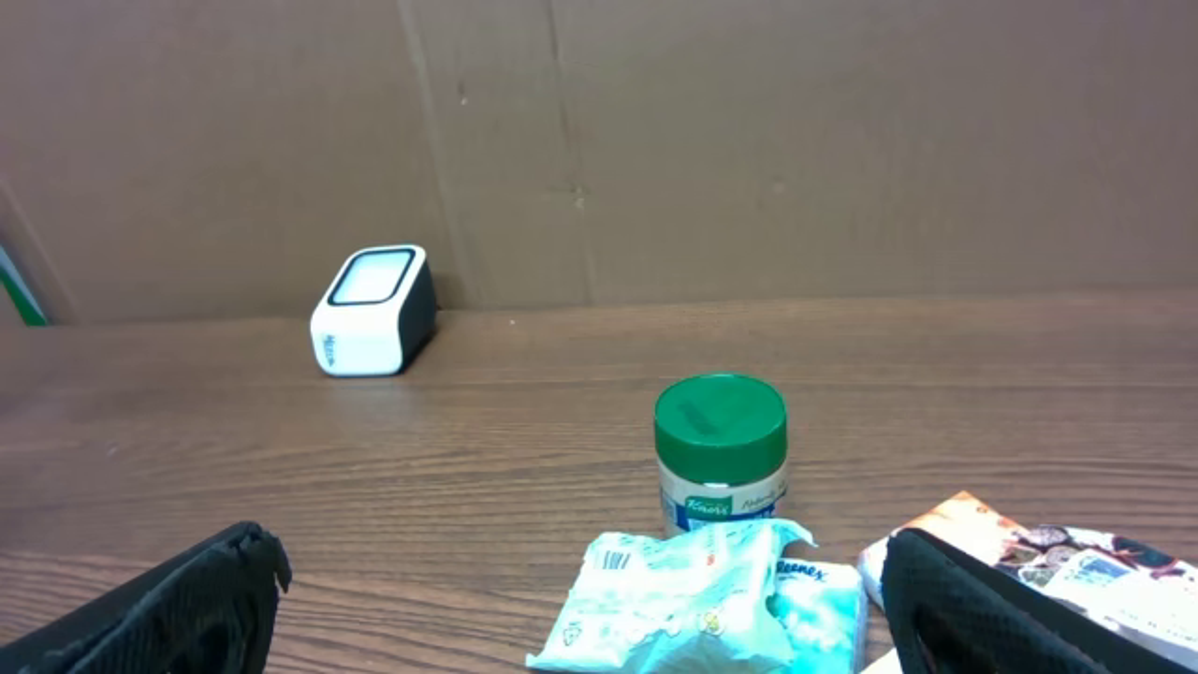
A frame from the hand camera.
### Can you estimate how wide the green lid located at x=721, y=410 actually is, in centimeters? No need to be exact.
About 6 centimeters, judging by the image.

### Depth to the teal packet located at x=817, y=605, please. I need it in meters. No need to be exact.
I'd estimate 0.26 meters.

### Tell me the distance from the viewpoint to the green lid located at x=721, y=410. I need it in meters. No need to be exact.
0.30 meters or so.

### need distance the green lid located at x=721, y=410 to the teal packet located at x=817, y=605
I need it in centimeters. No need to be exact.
Looks like 9 centimeters.

